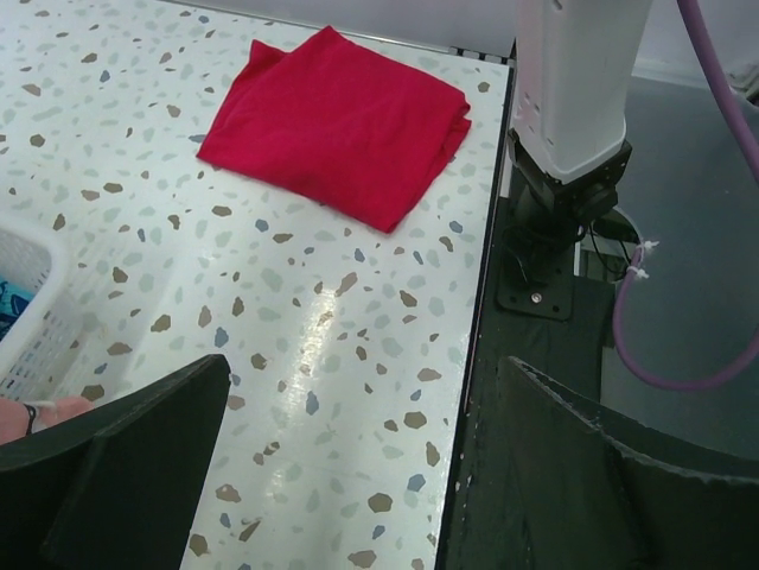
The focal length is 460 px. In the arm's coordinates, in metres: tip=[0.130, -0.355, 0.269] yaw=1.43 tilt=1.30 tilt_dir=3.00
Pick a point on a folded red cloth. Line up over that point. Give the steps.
Folded red cloth: at (338, 119)
Going straight down, the gripper lands at: (371, 458)
Error right in the picture ≈ -0.039 m
Error up in the picture ≈ 0.347 m
Picture right, in the arm's axes = (cos(yaw), sin(yaw)) = (cos(1.43), sin(1.43)) = (0.140, 0.990)
Picture up, in the arm's axes = (-sin(yaw), cos(yaw)) = (-0.990, 0.140)
Move = error right · picture right + error up · picture up = -0.039 · (0.140, 0.990) + 0.347 · (-0.990, 0.140) = (-0.349, 0.010) m
Goal = tip + move = (0.130, -0.355) + (-0.349, 0.010) = (-0.219, -0.345) m
Distance to move = √((-0.349)² + 0.010²) = 0.349 m
Lined up before the move (within 0.02 m)? 0.349 ≥ 0.02, so no
